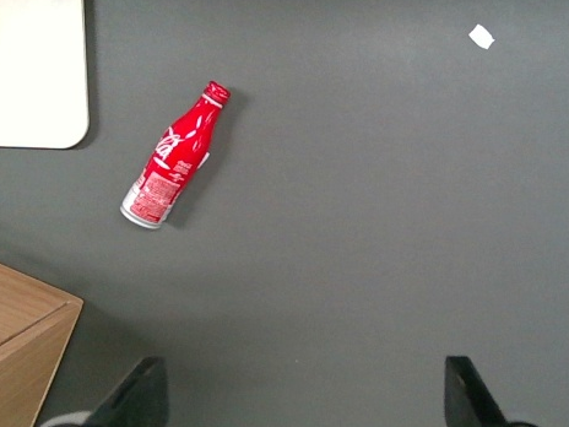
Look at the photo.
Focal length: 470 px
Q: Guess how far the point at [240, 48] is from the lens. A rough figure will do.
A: Maybe 22 inches.
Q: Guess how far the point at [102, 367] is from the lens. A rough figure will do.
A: Maybe 25 inches.
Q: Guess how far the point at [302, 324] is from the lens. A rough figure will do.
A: Maybe 24 inches.
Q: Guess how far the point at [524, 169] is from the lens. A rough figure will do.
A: Maybe 22 inches.
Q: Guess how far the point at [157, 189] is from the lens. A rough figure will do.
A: Maybe 22 inches.
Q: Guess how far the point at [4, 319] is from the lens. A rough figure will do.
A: Maybe 20 inches.
